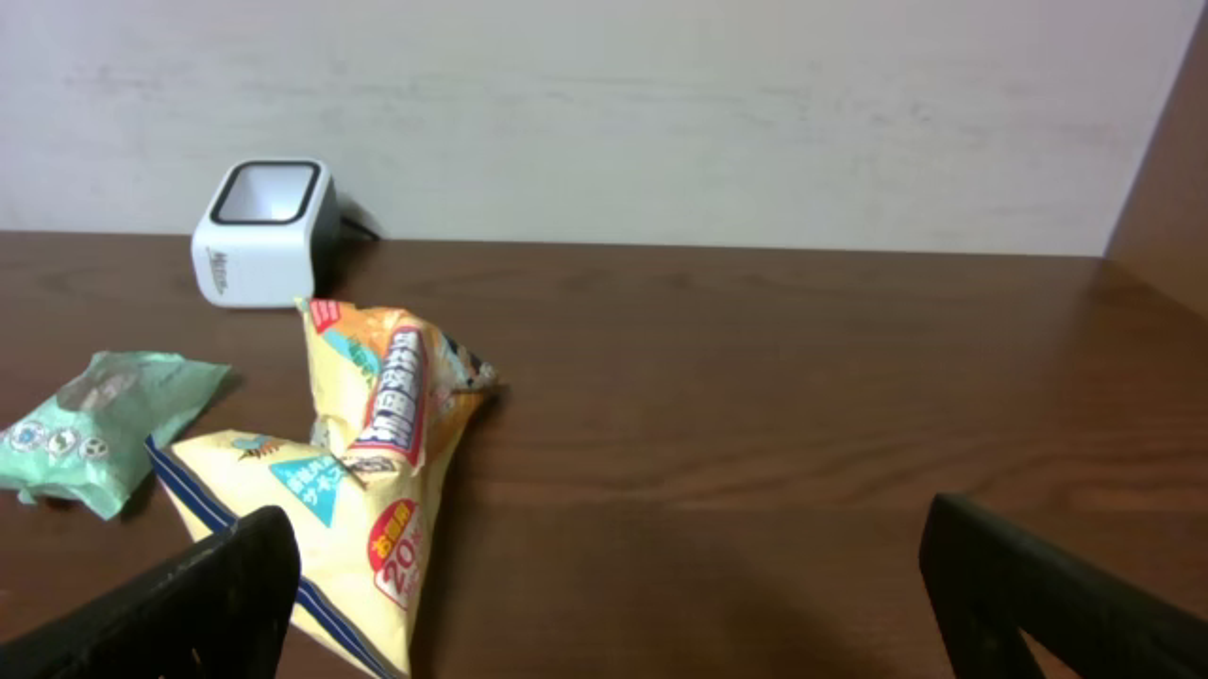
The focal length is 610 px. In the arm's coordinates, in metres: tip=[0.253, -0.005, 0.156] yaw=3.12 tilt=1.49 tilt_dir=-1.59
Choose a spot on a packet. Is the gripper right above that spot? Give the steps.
Packet: at (72, 459)
Going straight down, the gripper lands: below the picture
Gap right in the picture ≈ -0.249 m
Gap up in the picture ≈ 0.155 m
Picture right, in the arm's axes = (cos(yaw), sin(yaw)) = (cos(3.12), sin(3.12)) = (-1.000, 0.022)
Picture up, in the arm's axes = (-sin(yaw), cos(yaw)) = (-0.022, -1.000)
Move = gap right · picture right + gap up · picture up = -0.249 · (-1.000, 0.022) + 0.155 · (-0.022, -1.000) = (0.246, -0.160) m
Goal = tip + move = (0.253, -0.005) + (0.246, -0.160) = (0.499, -0.165) m
Distance to move = √(0.246² + (-0.160)²) = 0.293 m
Lined up (within 0.02 m)? 0.293 ≥ 0.02, so no
